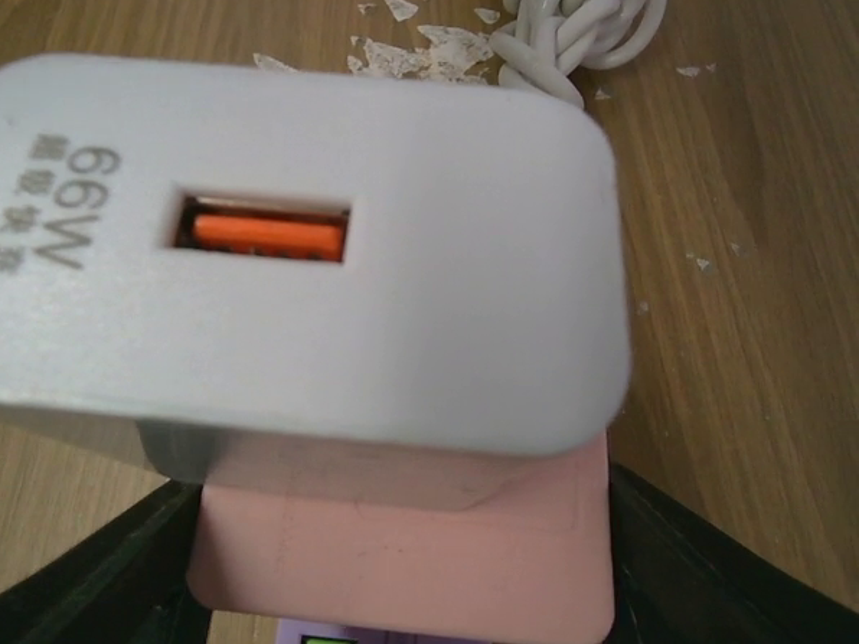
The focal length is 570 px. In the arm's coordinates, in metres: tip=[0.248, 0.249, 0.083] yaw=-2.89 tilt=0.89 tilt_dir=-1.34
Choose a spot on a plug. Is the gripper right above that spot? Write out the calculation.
Plug: at (270, 247)
Where the gripper would land: (402, 499)
Gap right in the image ≈ -0.012 m
Gap up in the image ≈ 0.011 m
Image right, in the arm's axes = (cos(yaw), sin(yaw)) = (cos(-2.89), sin(-2.89)) = (-0.969, -0.249)
Image up, in the arm's axes = (-sin(yaw), cos(yaw)) = (0.249, -0.969)
Move = gap right × image right + gap up × image up = -0.012 × (-0.969, -0.249) + 0.011 × (0.249, -0.969) = (0.014, -0.008) m
Goal = tip + move = (0.248, 0.249) + (0.014, -0.008) = (0.262, 0.241) m
Distance to move = √(0.014² + (-0.008)²) = 0.016 m
Lined up (within 0.02 m)? 0.016 < 0.02, so yes
